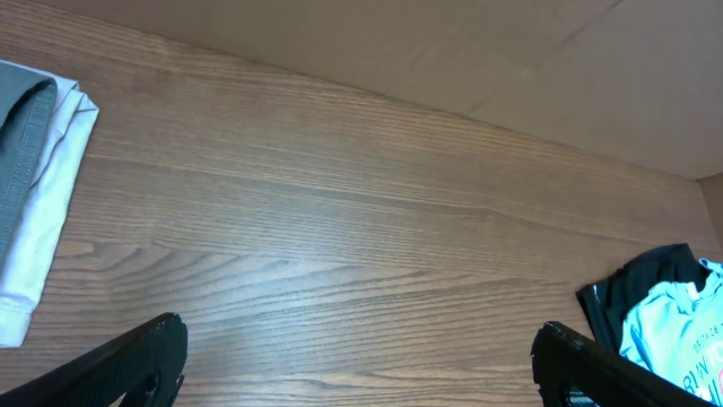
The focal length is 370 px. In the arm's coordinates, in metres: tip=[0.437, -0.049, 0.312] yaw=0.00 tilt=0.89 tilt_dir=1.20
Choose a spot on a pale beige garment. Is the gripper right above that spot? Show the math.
Pale beige garment: pixel (45, 227)
Where the gripper would land: (231, 336)
Gap right in the picture ~ -0.172 m
Gap up in the picture ~ 0.089 m
Picture right, in the arm's axes = (cos(yaw), sin(yaw)) = (cos(0.00), sin(0.00)) = (1.000, 0.000)
Picture up, in the arm's axes = (-sin(yaw), cos(yaw)) = (0.000, 1.000)
Move = gap right * picture right + gap up * picture up = -0.172 * (1.000, 0.000) + 0.089 * (0.000, 1.000) = (-0.172, 0.089) m
Goal = tip + move = (0.437, -0.049) + (-0.172, 0.089) = (0.265, 0.040) m
Distance to move = sqrt((-0.172)**2 + 0.089**2) = 0.194 m
Lined up (within 0.02 m)? 0.194 >= 0.02, so no
